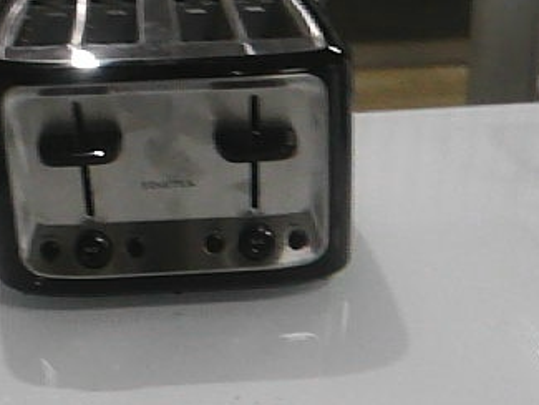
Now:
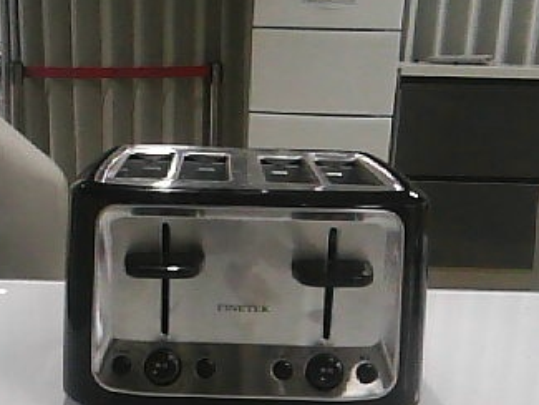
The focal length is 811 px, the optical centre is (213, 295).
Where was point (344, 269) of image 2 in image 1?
[267, 141]
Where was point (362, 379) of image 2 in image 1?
[294, 245]
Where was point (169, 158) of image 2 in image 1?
[74, 3]
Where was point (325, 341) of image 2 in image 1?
[255, 210]
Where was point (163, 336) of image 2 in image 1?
[89, 218]
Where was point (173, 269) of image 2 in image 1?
[90, 155]
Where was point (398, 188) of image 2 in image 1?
[320, 43]
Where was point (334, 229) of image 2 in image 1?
[255, 97]
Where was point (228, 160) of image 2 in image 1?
[138, 2]
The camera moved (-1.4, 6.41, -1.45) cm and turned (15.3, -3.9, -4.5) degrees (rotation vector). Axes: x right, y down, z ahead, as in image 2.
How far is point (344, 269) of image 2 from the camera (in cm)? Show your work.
In image 1: (267, 141)
Lens distortion: small
Corrected for the turn = (267, 141) rotated by (-15.3, 3.9, 4.5) degrees = (325, 366)
Shift in y = 366 − 269 = 97 px
Pixels from centre = 366 − 295 = 71 px
Depth = (focal length × move down − pixels from centre × move ahead) ÷ shift = (811 × 6.41 − 71 × (-1.45)) ÷ 97 = (5198.51 − (-102.95)) ÷ 97 = 5301.46 ÷ 97 = 54.7 cm
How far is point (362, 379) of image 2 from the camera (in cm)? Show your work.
In image 1: (294, 245)
Lens distortion: small
Corrected for the turn = (294, 245) rotated by (-15.3, 3.9, 4.5) degrees = (348, 473)
Shift in y = 473 − 379 = 94 px
Pixels from centre = 473 − 295 = 178 px
Depth = (focal length × move down − pixels from centre × move ahead) ÷ shift = (811 × 6.41 − 178 × (-1.45)) ÷ 94 = (5198.51 − (-258.1)) ÷ 94 = 5456.61 ÷ 94 = 58.0 cm
